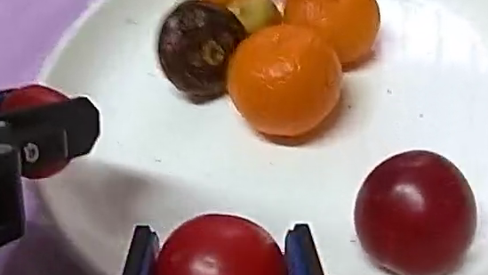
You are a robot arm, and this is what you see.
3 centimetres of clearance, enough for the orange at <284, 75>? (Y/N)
N
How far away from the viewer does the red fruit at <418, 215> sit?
around 14.9 centimetres
